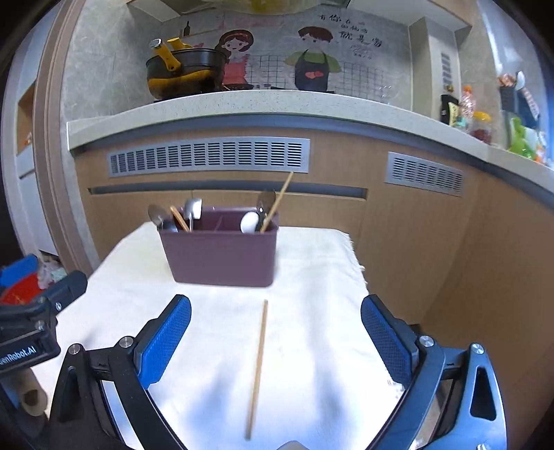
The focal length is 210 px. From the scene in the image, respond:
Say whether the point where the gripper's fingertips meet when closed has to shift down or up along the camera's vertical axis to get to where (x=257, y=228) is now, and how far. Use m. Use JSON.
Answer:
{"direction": "up", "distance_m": 0.047}

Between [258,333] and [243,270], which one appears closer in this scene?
[258,333]

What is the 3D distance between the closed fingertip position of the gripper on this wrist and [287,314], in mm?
181

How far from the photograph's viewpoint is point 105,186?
519mm

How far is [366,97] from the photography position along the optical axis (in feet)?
2.65

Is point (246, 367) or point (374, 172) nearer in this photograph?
point (246, 367)

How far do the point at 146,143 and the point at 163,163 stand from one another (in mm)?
83

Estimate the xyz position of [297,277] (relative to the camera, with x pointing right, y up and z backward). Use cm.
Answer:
(3.8, -7.3, -36.5)

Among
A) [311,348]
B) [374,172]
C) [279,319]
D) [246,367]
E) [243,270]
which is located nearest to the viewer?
[246,367]

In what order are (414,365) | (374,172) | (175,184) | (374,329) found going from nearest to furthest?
(414,365) < (374,329) < (374,172) < (175,184)

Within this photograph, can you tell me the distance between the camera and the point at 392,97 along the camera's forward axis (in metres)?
0.78

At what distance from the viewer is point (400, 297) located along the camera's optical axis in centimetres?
63.7

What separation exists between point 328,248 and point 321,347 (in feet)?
0.77

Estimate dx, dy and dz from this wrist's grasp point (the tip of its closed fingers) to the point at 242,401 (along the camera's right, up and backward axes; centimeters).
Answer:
(-3.7, -14.1, -4.7)

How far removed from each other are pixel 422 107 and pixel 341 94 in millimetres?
408

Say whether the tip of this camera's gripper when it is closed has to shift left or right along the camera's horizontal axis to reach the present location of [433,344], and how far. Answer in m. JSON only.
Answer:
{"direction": "right", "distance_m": 0.061}

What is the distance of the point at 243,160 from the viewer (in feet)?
1.54

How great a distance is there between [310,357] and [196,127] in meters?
0.51

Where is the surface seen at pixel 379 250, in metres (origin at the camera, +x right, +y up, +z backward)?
(0.293, -0.044, -0.554)

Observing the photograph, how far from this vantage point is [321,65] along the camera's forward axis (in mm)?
756

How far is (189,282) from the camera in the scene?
0.34m

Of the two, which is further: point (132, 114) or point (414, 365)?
point (132, 114)

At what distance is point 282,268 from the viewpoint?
39.0 centimetres

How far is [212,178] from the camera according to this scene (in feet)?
1.61

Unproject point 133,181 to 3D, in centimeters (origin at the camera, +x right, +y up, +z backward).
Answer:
(-41.2, 15.4, -50.4)

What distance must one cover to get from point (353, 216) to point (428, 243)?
279 millimetres

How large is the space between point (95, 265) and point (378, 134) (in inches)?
41.76
